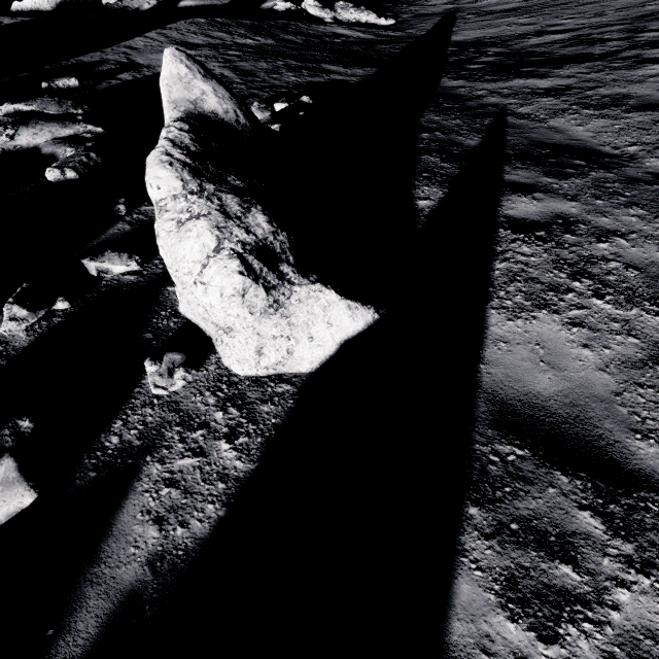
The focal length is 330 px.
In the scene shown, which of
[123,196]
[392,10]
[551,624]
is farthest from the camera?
[392,10]

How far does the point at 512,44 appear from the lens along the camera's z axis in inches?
433

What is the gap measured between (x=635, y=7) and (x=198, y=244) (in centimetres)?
1719

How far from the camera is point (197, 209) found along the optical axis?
2730 millimetres

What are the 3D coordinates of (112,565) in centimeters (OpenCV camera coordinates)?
(-157, 171, 238)

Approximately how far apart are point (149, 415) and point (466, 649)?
299cm

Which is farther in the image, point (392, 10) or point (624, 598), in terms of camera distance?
point (392, 10)

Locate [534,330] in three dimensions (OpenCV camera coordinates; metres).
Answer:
(2.19, 0.01, 3.51)

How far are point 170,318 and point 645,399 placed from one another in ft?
15.7

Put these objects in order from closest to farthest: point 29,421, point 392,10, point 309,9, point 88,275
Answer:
point 29,421 < point 88,275 < point 309,9 < point 392,10

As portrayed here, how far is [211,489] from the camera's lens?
2.69 meters

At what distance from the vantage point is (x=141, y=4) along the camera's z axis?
30.0 meters

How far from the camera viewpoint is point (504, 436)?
2.88 meters

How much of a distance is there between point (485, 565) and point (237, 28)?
1926 centimetres

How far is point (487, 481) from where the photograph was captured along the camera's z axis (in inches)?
105

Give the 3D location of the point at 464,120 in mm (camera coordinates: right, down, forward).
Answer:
(2938, -4524, 7148)

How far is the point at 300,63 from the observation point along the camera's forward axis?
1075 centimetres

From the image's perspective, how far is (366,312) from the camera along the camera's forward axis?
3.32 m

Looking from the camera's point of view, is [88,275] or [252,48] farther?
[252,48]

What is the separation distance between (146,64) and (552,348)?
45.9 feet

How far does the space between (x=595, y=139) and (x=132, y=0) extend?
4284 centimetres

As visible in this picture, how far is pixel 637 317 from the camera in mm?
3521

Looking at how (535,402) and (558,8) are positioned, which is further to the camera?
(558,8)
